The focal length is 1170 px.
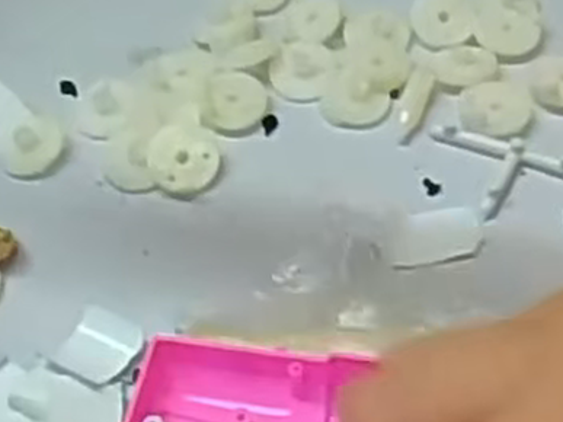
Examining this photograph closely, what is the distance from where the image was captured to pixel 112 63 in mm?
417

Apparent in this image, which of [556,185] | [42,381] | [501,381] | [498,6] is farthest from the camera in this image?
[498,6]

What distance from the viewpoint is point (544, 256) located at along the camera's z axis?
1.150 ft

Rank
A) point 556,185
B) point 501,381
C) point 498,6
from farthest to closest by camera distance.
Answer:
1. point 498,6
2. point 556,185
3. point 501,381

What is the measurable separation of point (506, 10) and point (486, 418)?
0.821ft

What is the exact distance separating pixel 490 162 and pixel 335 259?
6.4cm

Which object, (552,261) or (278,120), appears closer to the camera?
(552,261)

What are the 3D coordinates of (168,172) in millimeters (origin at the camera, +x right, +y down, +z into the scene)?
(-37, -13, 379)

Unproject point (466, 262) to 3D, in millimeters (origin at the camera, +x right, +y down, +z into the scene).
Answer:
(55, 15, 351)

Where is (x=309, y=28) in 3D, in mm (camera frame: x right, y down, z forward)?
(10, -66, 417)

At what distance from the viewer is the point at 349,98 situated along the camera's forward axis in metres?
0.396

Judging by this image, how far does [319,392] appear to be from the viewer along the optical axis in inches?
11.14

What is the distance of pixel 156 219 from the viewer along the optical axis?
0.372 meters

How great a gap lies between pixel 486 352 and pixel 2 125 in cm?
24.2

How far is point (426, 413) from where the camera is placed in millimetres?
196

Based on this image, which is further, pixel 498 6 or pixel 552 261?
pixel 498 6

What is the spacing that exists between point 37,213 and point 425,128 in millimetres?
130

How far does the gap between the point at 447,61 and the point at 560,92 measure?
42mm

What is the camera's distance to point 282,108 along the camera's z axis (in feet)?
1.314

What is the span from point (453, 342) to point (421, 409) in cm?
1.4

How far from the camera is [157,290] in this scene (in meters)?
0.348

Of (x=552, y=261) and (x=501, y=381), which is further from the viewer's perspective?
(x=552, y=261)

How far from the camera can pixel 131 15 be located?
1.455 ft
